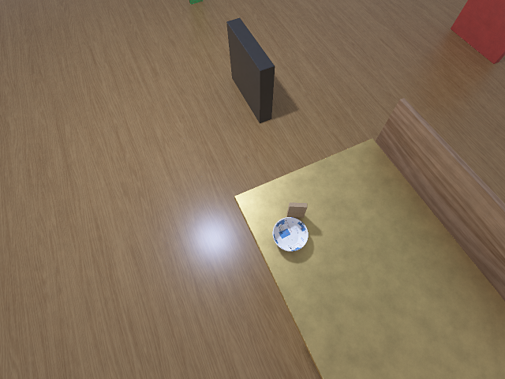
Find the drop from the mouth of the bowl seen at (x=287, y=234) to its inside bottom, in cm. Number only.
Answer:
3.5
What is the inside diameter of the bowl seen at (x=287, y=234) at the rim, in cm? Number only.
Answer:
11.7
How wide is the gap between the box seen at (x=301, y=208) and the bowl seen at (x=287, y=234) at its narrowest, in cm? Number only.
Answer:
1.6
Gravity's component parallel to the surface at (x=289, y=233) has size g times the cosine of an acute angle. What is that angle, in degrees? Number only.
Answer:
90
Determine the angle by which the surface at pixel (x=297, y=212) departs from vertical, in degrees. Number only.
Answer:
0
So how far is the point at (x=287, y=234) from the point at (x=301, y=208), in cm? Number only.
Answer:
11.4
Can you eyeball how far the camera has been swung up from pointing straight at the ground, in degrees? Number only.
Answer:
27
